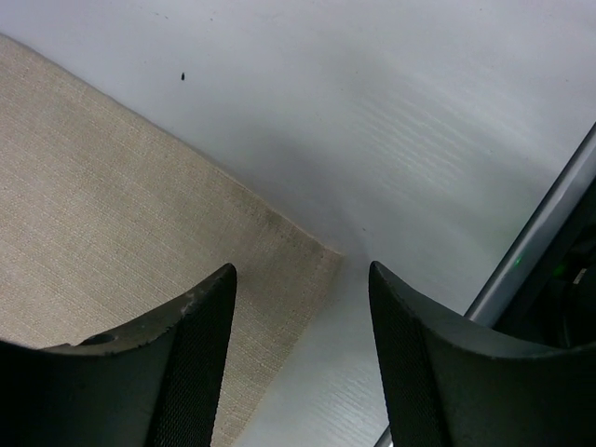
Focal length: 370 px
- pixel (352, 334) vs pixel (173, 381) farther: Pixel (352, 334).
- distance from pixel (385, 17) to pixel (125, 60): 4.3 inches.
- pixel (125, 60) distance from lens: 5.9 inches.
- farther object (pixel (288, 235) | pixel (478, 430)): Pixel (288, 235).
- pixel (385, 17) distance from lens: 5.9 inches.
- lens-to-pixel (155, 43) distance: 5.9 inches.
